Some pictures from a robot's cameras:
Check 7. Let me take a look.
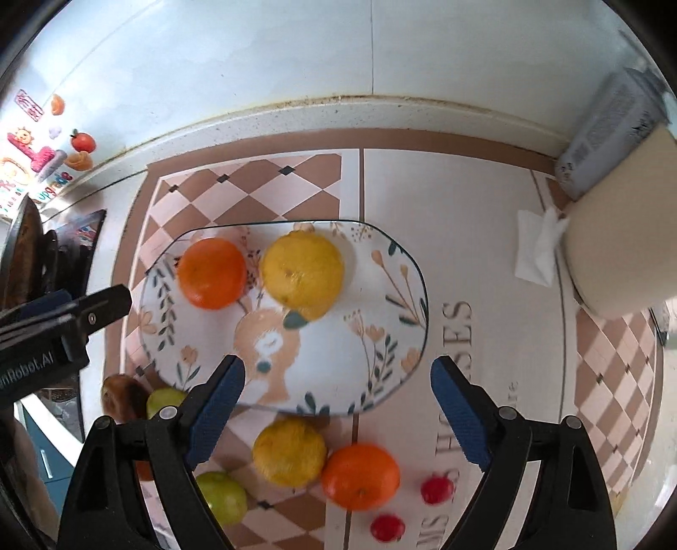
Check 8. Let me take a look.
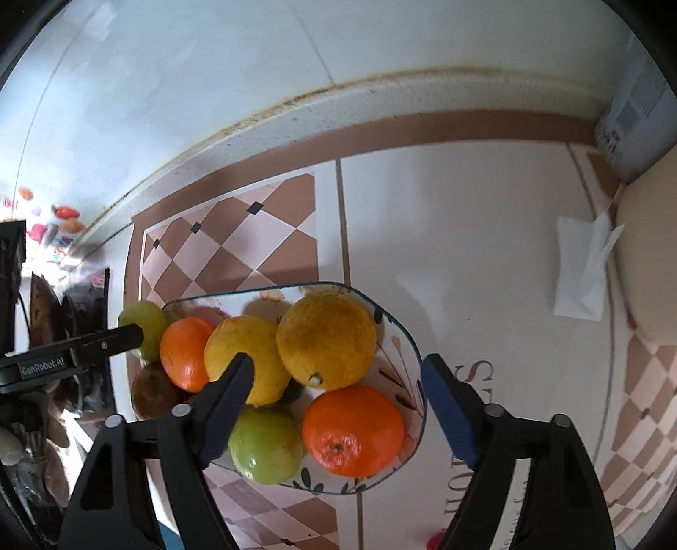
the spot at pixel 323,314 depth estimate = 134 millimetres
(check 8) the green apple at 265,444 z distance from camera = 144 millimetres
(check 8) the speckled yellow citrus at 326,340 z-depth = 128 millimetres
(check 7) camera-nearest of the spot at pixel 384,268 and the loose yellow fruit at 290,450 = the loose yellow fruit at 290,450
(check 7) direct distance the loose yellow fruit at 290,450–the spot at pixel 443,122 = 365 millimetres
